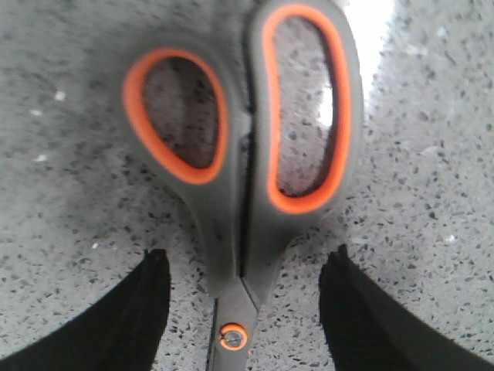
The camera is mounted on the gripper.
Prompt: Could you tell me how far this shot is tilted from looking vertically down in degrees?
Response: 19

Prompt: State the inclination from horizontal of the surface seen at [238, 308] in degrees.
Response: 7

